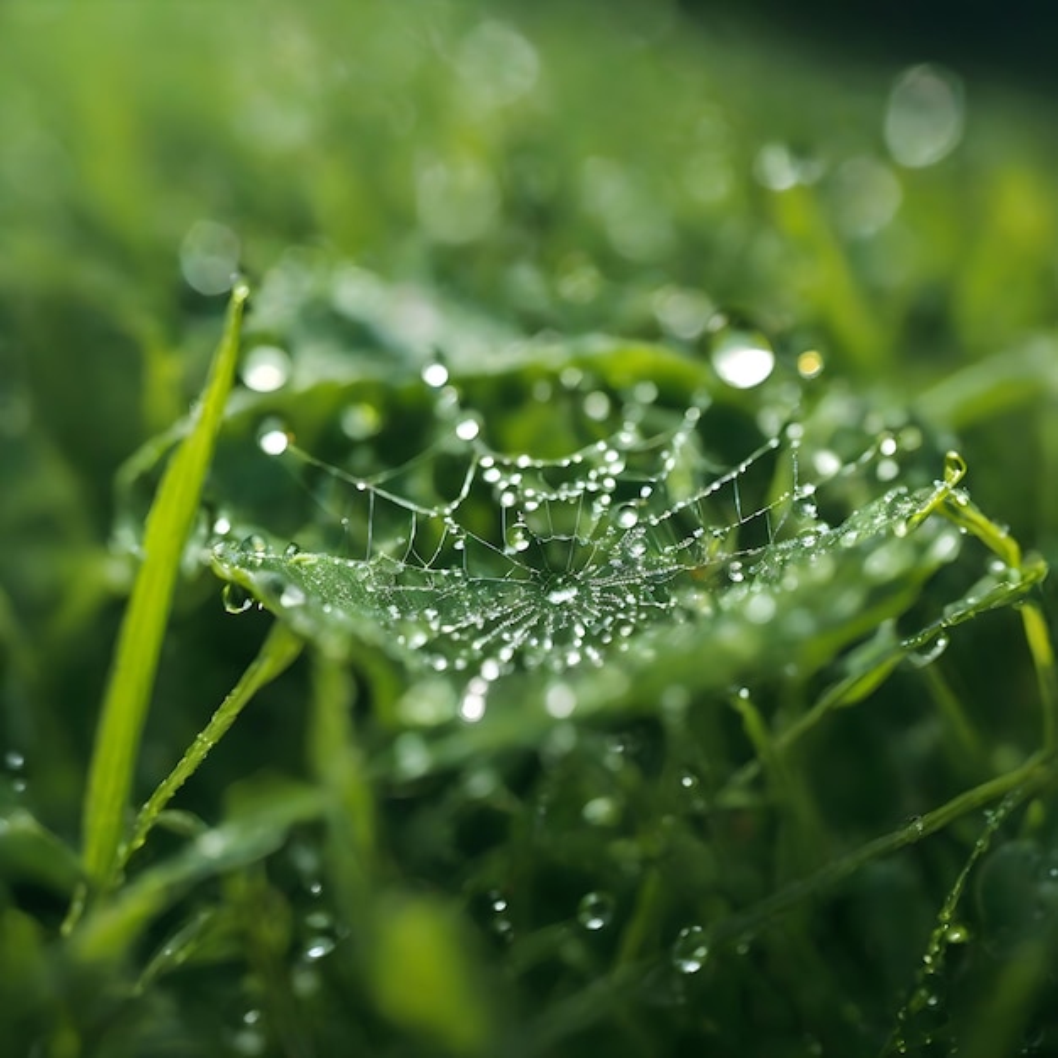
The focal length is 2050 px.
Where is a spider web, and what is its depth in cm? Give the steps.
Position in the image: (534, 528)
Endpoints: (220, 563), (813, 492)
Span in pixels = √((813 - 220)² + (563 - 492)²) = 597 px
True span ≈ 4.7 cm
Depth = focal length × true span / span in pixels = 2050 × 4.7 / 597 = 16.1 cm
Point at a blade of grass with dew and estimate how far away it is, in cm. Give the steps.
Position in the image: (149, 617)
Endpoints: (88, 886), (240, 283)
Span in pixels = √((240 - 88)² + (886 - 283)²) = 622 px
True span ≈ 4.5 cm
Depth = focal length × true span / span in pixels = 2050 × 4.5 / 622 = 14.8 cm
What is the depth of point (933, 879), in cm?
15.1
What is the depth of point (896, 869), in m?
0.15
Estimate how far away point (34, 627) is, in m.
0.17
